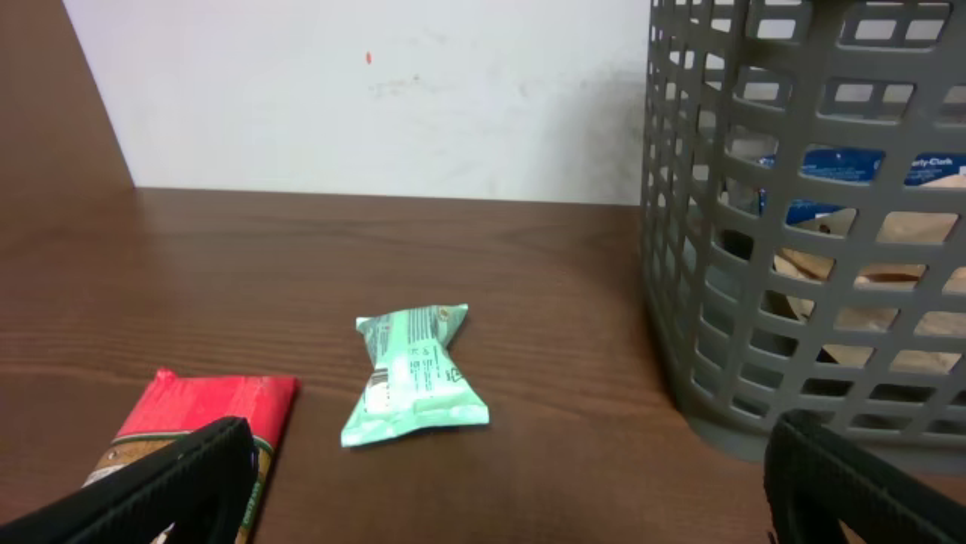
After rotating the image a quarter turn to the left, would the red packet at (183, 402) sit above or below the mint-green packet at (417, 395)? below
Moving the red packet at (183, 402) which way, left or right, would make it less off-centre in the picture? right
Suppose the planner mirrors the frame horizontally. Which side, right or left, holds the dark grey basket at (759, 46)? left
